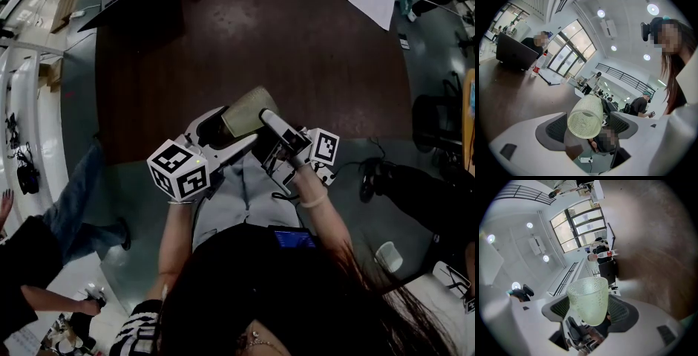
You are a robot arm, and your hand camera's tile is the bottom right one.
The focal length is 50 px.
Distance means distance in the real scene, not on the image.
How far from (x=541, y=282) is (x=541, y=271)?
0.94 meters

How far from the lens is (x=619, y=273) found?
1.616ft

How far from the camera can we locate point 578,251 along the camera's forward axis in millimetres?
4163

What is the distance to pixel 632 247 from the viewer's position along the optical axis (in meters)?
0.18

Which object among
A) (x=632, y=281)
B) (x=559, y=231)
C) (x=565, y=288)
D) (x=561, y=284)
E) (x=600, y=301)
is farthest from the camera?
(x=559, y=231)

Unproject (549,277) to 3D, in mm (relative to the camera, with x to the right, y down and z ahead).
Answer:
(-3562, 749, 3989)

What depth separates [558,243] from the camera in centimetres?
414.1

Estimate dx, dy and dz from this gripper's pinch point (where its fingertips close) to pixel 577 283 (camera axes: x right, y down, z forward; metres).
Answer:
(-0.020, -0.018, 0.011)

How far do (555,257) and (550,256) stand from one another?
0.54 meters

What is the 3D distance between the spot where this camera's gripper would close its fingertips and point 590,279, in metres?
0.03

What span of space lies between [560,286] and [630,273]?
11.598 feet

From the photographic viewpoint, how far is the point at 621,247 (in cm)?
30.2

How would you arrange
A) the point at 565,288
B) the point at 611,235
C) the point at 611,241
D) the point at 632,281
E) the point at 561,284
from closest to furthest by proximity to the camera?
the point at 632,281
the point at 611,235
the point at 611,241
the point at 565,288
the point at 561,284

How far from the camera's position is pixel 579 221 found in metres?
2.96

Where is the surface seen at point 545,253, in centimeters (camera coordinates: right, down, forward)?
(-367.1, -126.0, 347.7)

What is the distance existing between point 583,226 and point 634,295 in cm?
446.2

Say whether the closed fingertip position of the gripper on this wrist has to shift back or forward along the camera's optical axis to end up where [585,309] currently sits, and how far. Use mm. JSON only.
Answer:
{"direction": "back", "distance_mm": 21}

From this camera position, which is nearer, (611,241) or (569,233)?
(611,241)

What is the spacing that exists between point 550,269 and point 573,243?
10.580ft

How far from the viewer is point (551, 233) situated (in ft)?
10.91

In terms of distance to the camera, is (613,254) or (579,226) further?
(579,226)

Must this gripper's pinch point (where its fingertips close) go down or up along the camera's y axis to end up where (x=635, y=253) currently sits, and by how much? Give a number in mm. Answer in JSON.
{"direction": "up", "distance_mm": 117}

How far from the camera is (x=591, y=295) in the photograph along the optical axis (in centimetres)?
7.8

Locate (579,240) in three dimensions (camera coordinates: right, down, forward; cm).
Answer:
(-78.2, -231.3, 386.3)

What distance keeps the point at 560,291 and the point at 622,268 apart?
10.617 feet

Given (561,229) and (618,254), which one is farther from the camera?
(561,229)

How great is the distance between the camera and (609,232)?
1.452 ft
